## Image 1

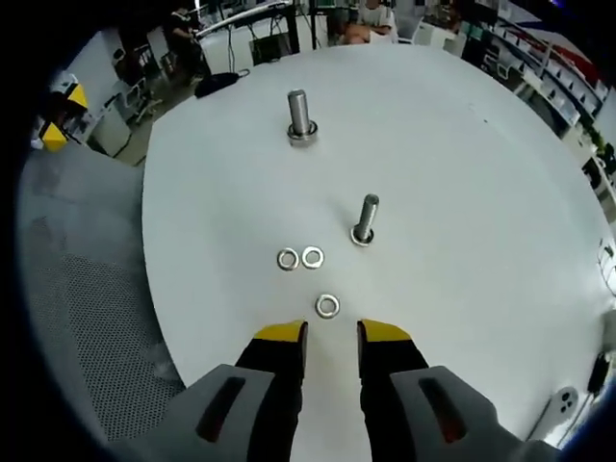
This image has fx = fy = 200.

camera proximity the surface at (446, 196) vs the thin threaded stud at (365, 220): the thin threaded stud at (365, 220)
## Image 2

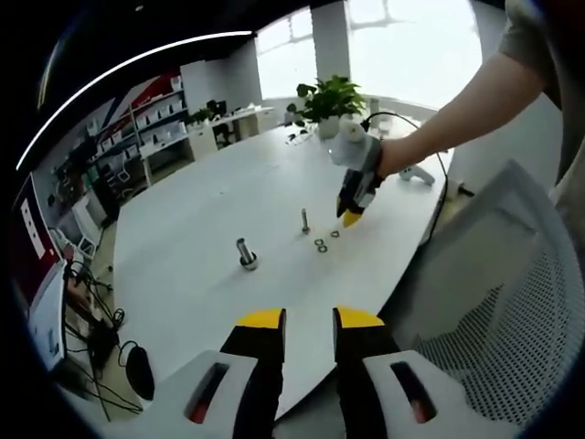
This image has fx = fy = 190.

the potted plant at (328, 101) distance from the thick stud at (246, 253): 86.6 cm
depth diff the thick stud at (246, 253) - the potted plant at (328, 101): -49.6 cm
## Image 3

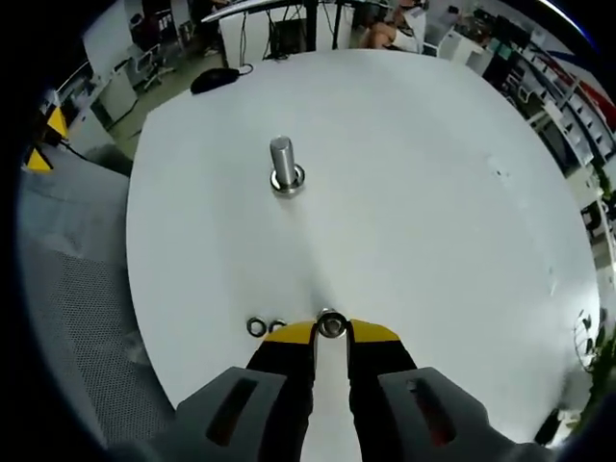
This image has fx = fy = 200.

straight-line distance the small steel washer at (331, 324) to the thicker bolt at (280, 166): 13.4 cm
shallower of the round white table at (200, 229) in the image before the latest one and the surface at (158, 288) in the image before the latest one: the surface at (158, 288) in the image before the latest one
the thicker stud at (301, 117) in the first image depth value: 18.8 cm
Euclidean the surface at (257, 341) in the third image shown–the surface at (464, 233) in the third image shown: 25.3 cm
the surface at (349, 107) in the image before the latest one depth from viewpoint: 87.7 cm
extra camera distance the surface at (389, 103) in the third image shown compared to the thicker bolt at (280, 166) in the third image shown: 11.4 cm
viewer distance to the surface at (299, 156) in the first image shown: 21.5 cm
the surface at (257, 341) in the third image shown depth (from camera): 15.8 cm
